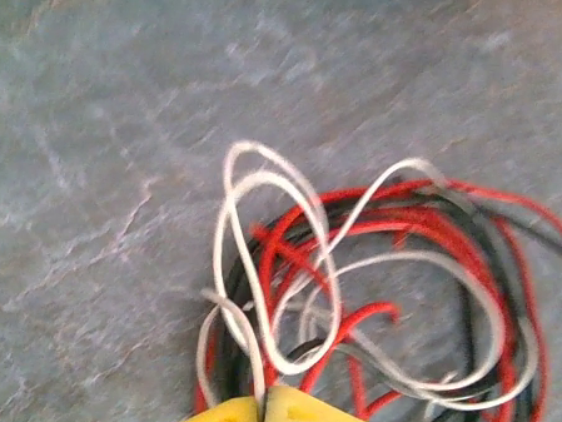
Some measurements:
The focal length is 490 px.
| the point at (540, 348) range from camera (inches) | 9.1 |
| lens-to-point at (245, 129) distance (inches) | 7.1 |
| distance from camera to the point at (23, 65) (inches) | 5.8 |
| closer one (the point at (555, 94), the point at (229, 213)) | point at (229, 213) |
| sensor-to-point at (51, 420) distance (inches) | 5.1 |
